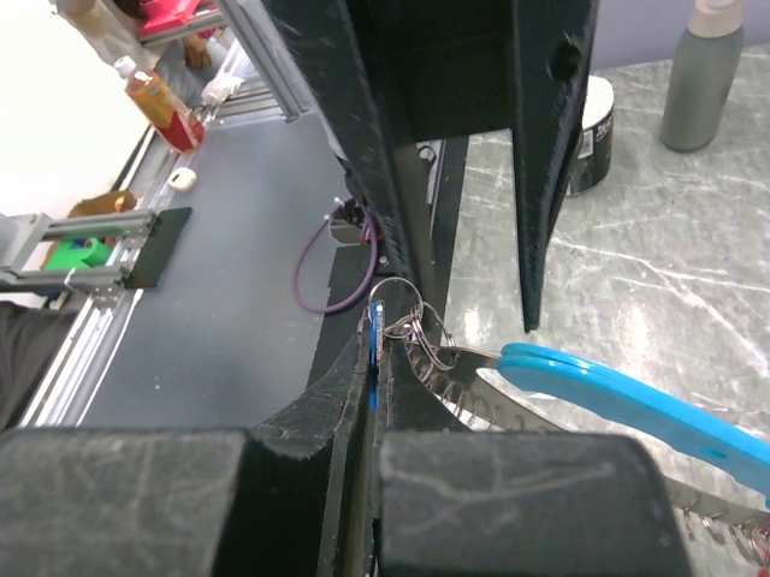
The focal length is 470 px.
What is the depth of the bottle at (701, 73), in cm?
49.3
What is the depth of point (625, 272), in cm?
52.1
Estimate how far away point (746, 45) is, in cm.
64.4
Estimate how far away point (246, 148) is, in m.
0.878
